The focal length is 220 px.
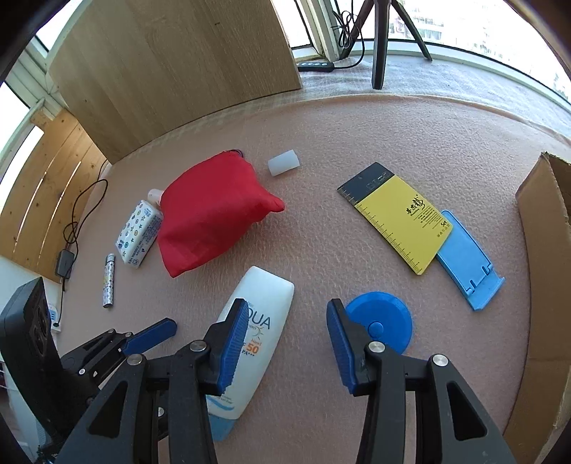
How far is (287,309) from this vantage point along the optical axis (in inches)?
6.04

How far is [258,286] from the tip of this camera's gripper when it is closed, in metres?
0.031

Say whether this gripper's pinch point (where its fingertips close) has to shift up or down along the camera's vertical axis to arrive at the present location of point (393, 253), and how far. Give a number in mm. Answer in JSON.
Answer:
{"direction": "up", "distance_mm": 33}

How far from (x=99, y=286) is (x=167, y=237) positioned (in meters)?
0.245

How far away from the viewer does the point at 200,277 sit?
0.643ft

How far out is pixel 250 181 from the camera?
0.555 feet

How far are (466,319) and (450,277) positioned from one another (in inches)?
1.38

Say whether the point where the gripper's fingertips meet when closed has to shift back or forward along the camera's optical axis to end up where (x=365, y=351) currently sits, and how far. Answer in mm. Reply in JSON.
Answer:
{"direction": "back", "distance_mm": 57}

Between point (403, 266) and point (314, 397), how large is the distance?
0.113 meters

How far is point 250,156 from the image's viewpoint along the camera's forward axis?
0.236m

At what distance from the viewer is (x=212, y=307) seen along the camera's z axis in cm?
18.1

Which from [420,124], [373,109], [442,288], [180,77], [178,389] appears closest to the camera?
[178,389]

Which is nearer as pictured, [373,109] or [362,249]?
[362,249]

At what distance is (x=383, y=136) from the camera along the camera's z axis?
0.190 metres

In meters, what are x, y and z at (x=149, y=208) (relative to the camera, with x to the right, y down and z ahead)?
(-0.165, -0.048, 0.226)

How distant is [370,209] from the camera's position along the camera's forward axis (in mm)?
165

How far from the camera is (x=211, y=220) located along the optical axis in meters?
0.154

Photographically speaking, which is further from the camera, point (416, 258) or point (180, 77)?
point (180, 77)

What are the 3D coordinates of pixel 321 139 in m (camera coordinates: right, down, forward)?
(0.036, -0.116, 0.213)

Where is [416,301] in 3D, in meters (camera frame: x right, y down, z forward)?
(0.091, 0.038, 0.132)

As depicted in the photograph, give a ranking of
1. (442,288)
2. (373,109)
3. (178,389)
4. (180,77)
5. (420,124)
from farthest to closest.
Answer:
(180,77) → (373,109) → (420,124) → (442,288) → (178,389)

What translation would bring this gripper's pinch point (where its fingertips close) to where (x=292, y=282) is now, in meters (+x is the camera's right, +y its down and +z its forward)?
(0.003, -0.010, 0.037)

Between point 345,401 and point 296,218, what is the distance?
150 millimetres

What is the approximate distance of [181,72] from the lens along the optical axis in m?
0.247

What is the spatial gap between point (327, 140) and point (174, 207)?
0.164 m

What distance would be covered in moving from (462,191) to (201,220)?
22.1 centimetres

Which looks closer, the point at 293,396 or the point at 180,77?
the point at 293,396
